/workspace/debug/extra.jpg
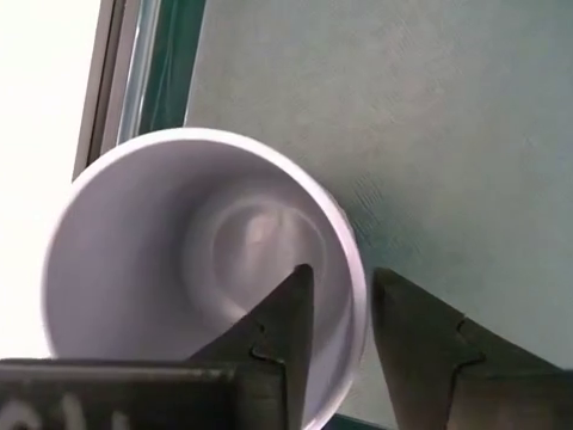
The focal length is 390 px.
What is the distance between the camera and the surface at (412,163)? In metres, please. 0.174 m
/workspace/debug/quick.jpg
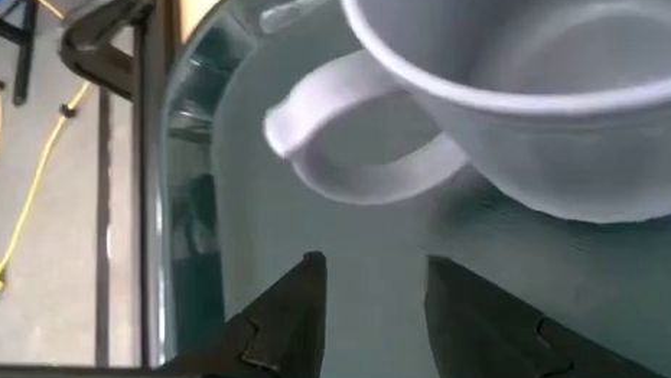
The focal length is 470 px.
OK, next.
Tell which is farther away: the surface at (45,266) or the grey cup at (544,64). The surface at (45,266)
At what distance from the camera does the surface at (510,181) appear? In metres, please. 0.110 m
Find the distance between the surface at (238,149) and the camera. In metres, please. 0.222 m
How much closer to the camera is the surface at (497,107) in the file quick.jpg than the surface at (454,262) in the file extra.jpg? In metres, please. 0.095 m
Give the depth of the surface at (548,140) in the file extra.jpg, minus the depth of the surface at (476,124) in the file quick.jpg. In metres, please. 0.078 m
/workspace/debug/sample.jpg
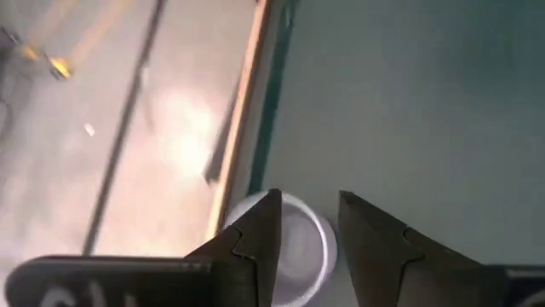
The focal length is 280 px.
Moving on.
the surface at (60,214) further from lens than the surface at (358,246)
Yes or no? Yes
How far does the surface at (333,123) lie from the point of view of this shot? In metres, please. 0.326 m
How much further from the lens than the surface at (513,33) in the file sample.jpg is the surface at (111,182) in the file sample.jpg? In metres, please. 1.287 m
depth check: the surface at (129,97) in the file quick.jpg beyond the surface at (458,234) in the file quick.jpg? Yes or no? Yes
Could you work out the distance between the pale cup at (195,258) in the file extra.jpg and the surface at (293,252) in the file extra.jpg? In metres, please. 0.044 m
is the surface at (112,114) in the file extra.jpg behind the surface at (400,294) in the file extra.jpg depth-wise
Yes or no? Yes
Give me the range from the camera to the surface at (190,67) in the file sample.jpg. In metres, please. 1.617 m
